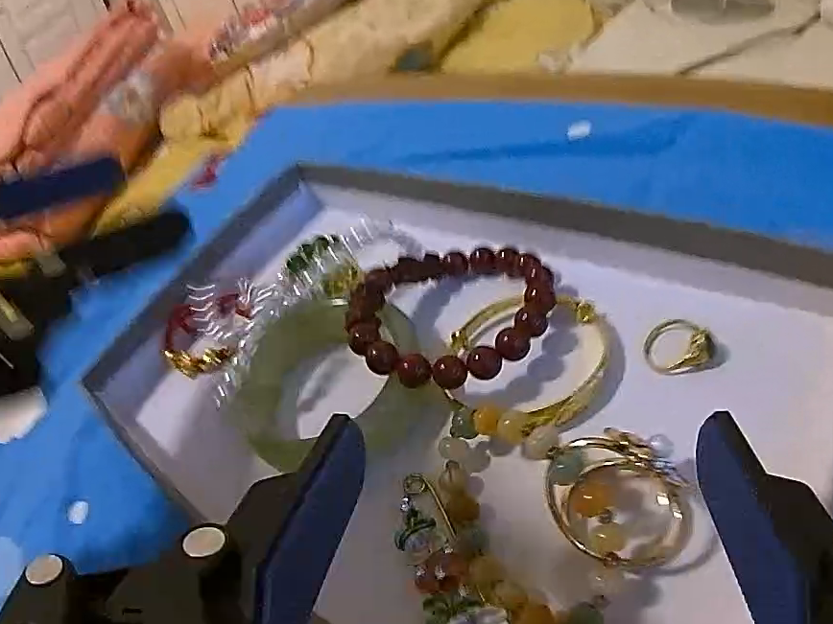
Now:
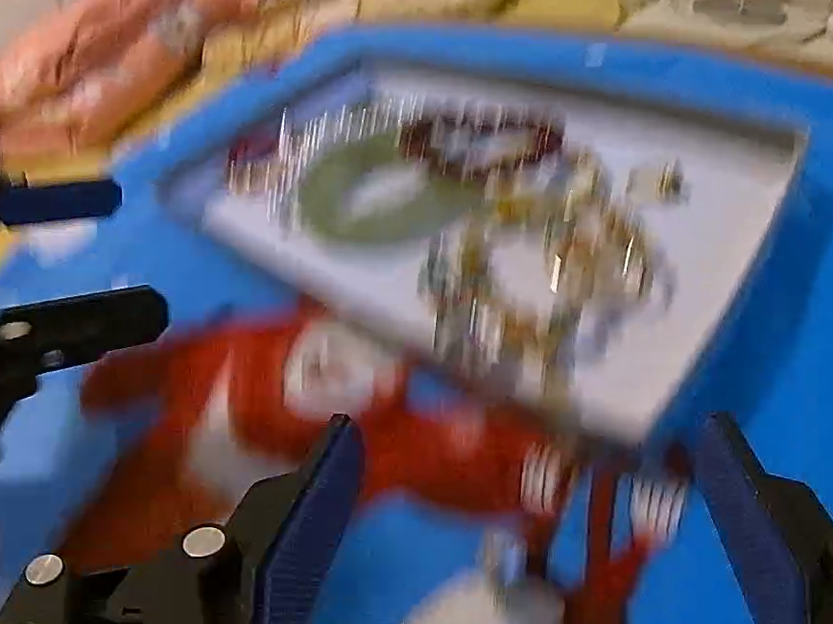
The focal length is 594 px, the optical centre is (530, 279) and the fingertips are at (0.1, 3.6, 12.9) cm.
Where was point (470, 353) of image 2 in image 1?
out of view
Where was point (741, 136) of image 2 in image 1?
[790, 272]
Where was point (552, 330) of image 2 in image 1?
out of view
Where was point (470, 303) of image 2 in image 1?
[466, 592]
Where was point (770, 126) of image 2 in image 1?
[829, 256]
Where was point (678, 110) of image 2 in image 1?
[704, 236]
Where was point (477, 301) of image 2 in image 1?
[473, 592]
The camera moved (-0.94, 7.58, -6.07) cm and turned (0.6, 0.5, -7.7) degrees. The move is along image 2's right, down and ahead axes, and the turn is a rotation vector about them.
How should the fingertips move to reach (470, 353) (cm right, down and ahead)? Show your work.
Match in image 1: out of view, so can't triangulate
Depth by eye ≈ 19.2 cm
Right of the camera = (x - centre x) × depth / focal length = (470 - 530) × 19.2 / 594 = -1.9 cm
Down from the camera = (y - centre y) × depth / focal length = (353 - 279) × 19.2 / 594 = 2.4 cm
Offset = (right, down, depth) - fingertips = (-1.9, 2.4, 19.2) - (0.1, 3.6, 12.9) = (-2.0, -1.2, 6.3) cm
Between the fingers? no
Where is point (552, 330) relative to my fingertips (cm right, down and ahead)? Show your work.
Match in image 1: out of view, so can't triangulate
Depth by eye ≈ 19.5 cm
Right of the camera = (x - centre x) × depth / focal length = (552 - 530) × 19.5 / 594 = 0.7 cm
Down from the camera = (y - centre y) × depth / focal length = (330 - 279) × 19.5 / 594 = 1.7 cm
Offset = (right, down, depth) - fingertips = (0.7, 1.7, 19.5) - (0.1, 3.6, 12.9) = (0.6, -1.9, 6.6) cm
Between the fingers? no
